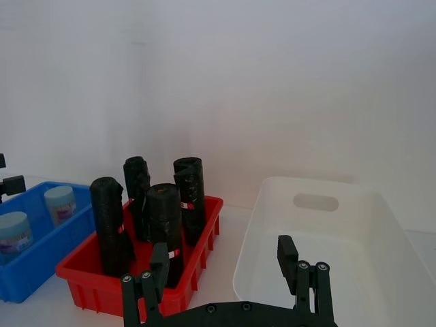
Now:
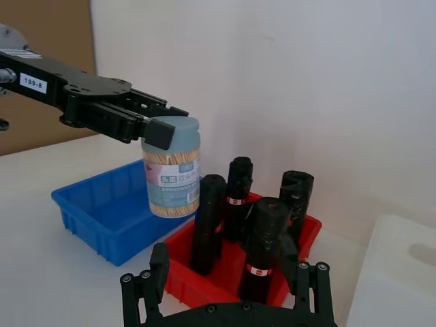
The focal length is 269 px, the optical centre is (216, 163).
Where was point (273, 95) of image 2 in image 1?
[155, 95]
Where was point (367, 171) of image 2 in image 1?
[250, 145]
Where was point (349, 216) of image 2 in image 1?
[248, 188]
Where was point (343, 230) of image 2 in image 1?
[246, 203]
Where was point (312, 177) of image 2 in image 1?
[199, 159]
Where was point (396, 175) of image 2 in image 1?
[271, 143]
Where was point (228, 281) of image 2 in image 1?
hidden
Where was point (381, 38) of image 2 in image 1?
[229, 31]
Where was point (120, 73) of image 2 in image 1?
out of view
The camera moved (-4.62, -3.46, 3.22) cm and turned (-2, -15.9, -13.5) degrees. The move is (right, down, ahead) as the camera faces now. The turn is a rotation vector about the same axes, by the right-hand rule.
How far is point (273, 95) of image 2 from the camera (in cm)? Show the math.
Match in image 1: (155, 95)
Lens distortion: small
Without the rotation = (155, 95) rotated by (2, 15.9, 13.5) degrees = (248, 82)
Shift in x = 248 - 273 = -25 px
Pixels from centre = 248 - 216 = 32 px
Depth = (focal length * move right - pixels from centre * move ahead) / shift = (269 * (-4.62) - 32 * 3.22) / (-25) = (-1242.78 - 103.04) / (-25) = -1345.82 / (-25) = 53.8 cm
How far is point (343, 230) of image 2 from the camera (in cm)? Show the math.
Match in image 1: (246, 203)
Lens distortion: small
Without the rotation = (246, 203) rotated by (2, 15.9, 13.5) degrees = (315, 211)
Shift in x = 315 - 343 = -28 px
Pixels from centre = 315 - 216 = 99 px
Depth = (focal length * move right - pixels from centre * move ahead) / shift = (269 * (-4.62) - 99 * 3.22) / (-28) = (-1242.78 - 318.78) / (-28) = -1561.56 / (-28) = 55.8 cm
